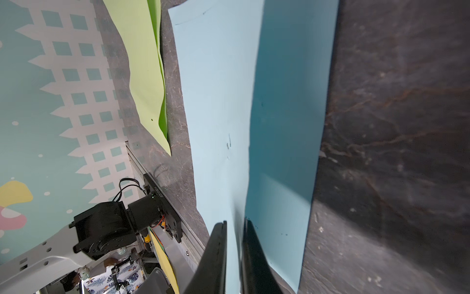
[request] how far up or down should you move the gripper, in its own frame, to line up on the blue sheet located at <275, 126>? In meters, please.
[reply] up: 0.048
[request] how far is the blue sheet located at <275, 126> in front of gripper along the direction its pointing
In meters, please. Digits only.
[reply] 0.039
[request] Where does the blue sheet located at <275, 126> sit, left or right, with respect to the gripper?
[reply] right
